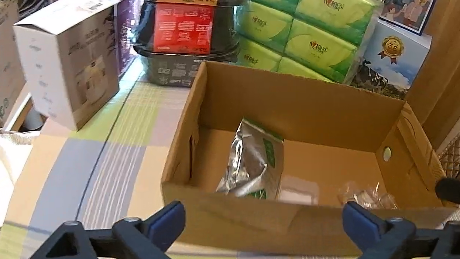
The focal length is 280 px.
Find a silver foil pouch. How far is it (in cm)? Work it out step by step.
Position in the image: (256, 158)
Edges: (229, 155), (281, 172)
Size in the image = sqrt((281 - 229)^2 + (172 - 155)^2) = 55 px
Real size ≈ 8.0 cm
Depth = focal length * real size / size in the image = 280 * 8.0 / 55 = 40.7 cm
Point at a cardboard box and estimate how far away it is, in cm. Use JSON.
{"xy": [338, 130], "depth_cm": 46.1}
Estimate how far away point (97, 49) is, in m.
0.37
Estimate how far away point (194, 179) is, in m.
0.38
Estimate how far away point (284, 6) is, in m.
0.47
